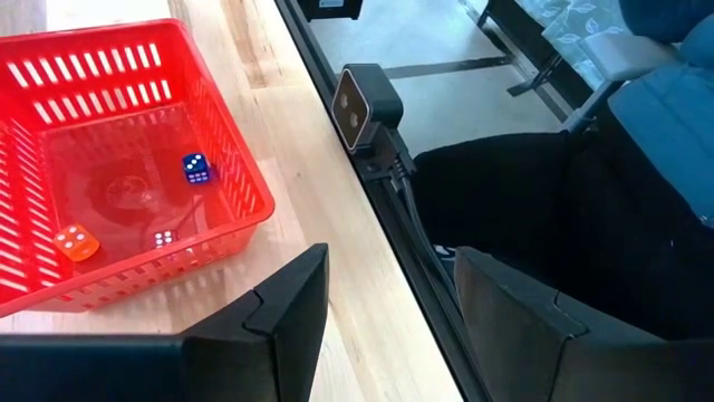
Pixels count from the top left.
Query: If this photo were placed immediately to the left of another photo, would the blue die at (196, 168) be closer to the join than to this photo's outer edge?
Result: no
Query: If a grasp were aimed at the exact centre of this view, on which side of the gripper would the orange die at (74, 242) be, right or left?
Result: left
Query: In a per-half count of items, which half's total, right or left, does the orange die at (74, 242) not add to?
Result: right
